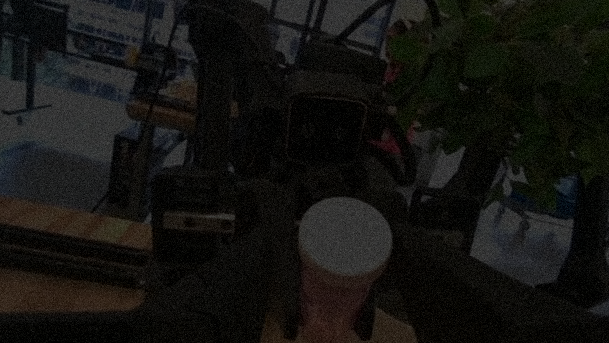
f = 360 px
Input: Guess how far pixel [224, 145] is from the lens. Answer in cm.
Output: 49 centimetres
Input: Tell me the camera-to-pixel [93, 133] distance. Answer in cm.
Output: 366 centimetres
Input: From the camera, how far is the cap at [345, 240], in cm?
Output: 10 centimetres
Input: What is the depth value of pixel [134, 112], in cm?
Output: 170 centimetres
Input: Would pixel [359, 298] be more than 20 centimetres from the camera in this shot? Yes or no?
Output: no
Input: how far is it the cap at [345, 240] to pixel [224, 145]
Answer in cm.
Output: 41 centimetres
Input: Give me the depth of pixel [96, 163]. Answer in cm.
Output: 296 centimetres
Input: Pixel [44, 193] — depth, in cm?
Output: 229 centimetres
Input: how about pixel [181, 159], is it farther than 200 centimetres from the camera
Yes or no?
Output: yes
